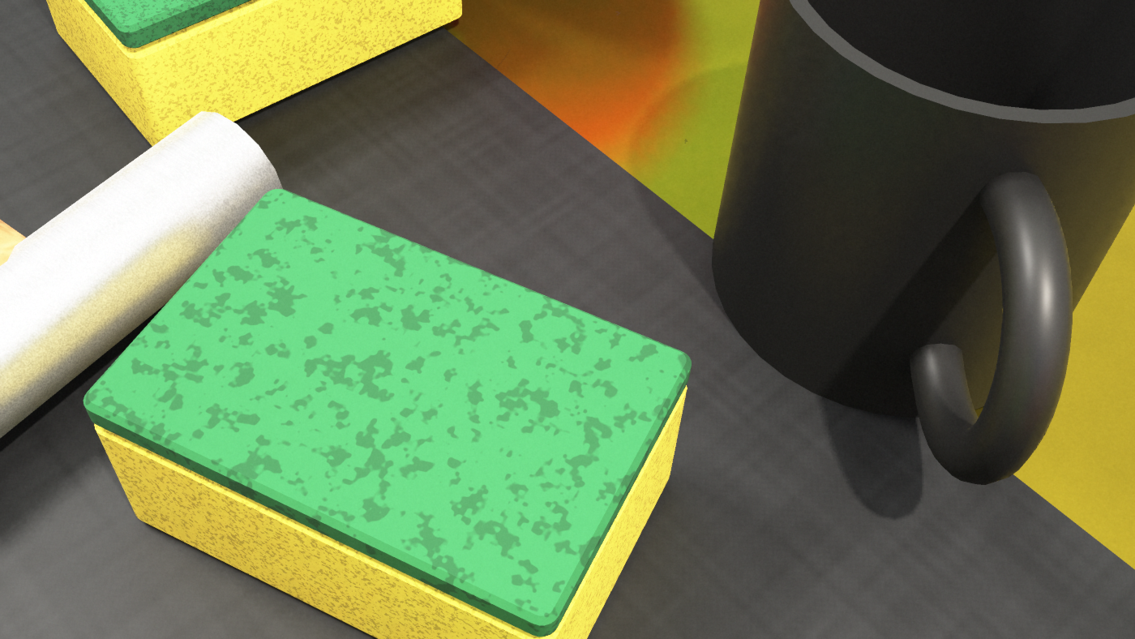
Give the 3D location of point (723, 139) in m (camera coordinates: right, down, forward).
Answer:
(0.038, -0.044, 0.305)

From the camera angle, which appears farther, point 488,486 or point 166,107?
point 166,107

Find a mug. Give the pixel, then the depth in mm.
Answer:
[915, 199], 208 mm

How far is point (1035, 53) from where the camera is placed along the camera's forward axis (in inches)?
10.24

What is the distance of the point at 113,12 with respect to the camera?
0.866ft

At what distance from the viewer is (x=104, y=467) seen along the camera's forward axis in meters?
0.240

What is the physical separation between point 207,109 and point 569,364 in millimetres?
127

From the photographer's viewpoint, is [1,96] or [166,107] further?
[1,96]

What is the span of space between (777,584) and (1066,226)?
3.18 inches

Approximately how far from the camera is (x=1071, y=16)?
0.818 ft

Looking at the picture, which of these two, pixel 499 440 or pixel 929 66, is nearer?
pixel 499 440

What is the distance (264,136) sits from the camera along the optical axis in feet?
0.972

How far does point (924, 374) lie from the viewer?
23.3 cm

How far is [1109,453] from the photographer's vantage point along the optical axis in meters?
0.253

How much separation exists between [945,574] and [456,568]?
0.323 ft

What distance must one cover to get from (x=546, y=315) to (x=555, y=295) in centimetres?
5.3

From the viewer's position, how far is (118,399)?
0.203 meters

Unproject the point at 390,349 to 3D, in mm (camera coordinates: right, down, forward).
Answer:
(-30, 5, 211)
